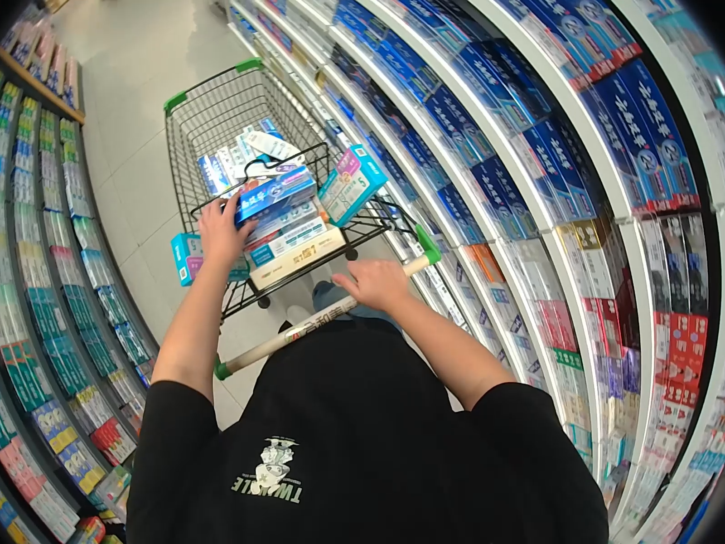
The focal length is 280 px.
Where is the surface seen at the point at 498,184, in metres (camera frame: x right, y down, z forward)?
(0.355, -0.232, 0.642)

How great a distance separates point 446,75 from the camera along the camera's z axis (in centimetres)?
50.7

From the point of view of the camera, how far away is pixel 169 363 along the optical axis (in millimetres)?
290

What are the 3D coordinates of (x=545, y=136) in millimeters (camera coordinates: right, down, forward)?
(365, -274, 418)

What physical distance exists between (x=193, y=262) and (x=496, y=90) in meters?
0.74

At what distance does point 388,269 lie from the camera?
0.51 m

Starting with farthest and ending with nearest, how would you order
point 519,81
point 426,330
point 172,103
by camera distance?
point 172,103 > point 519,81 > point 426,330

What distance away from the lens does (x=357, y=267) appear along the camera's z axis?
0.52m

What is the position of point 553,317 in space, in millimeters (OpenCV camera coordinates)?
(599, 136, 711)

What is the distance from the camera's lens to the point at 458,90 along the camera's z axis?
1.689 feet

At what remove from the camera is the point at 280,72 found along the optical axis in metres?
1.23

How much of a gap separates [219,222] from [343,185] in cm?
30.9

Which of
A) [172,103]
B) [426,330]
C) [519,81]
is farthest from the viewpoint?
[172,103]

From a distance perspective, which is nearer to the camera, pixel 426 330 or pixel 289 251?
pixel 426 330

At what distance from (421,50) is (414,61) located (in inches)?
4.20

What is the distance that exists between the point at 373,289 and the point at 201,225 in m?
0.37

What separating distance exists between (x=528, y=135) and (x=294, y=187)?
515 mm

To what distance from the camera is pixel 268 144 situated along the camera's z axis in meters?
0.92

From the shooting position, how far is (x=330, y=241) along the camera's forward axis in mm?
636

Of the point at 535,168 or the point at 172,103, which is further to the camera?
the point at 172,103

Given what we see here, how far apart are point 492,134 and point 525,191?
14.8 cm

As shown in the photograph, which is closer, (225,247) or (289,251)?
(225,247)

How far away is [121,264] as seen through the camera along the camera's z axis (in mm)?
1282
